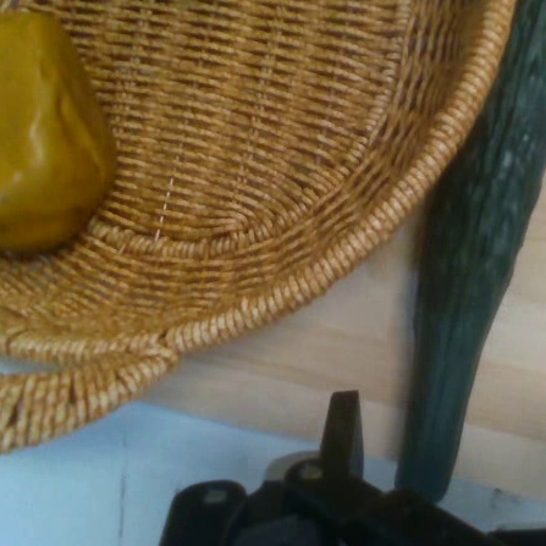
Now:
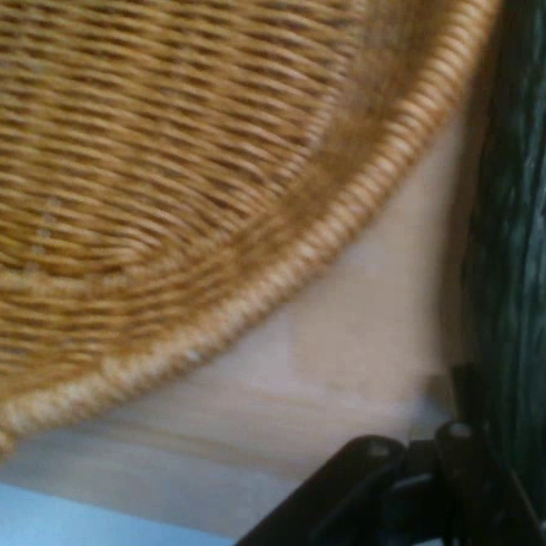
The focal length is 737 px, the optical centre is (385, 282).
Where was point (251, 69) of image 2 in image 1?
[319, 73]
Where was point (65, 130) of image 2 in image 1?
[176, 124]
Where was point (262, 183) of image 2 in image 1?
[332, 167]
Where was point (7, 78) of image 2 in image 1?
[128, 82]
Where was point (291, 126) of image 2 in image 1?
[353, 120]
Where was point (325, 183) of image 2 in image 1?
[381, 166]
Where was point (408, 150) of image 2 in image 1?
[445, 150]
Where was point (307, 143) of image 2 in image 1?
[366, 134]
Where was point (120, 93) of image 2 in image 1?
[217, 93]
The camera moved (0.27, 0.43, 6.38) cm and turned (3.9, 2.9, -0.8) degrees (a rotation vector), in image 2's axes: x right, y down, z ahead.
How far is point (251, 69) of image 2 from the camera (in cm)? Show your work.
Same point in image 1: (319, 73)
Lens distortion: small
Without the rotation = (319, 73) rotated by (-3.9, -2.9, 0.8) degrees = (285, 124)
Shift in y = 124 - 69 = 55 px
Pixels from centre = 124 - 282 = -158 px
Depth = (focal length × move down - pixels from centre × move ahead) / shift = (737 × 0.43 - (-158) × 6.38) / 55 = (316.91 - (-1008.04)) / 55 = 1324.95 / 55 = 24.1 cm
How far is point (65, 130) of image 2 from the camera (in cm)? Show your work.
Same point in image 1: (176, 124)
Lens distortion: small
Without the rotation = (176, 124) rotated by (-3.9, -2.9, 0.8) degrees = (140, 171)
Shift in x = 140 - 65 = 75 px
Pixels from centre = 140 - 385 = -245 px
Depth = (focal length × move right - pixels from centre × move ahead) / shift = (737 × 0.27 - (-245) × 6.38) / 75 = (198.99 - (-1563.1)) / 75 = 1762.09 / 75 = 23.5 cm
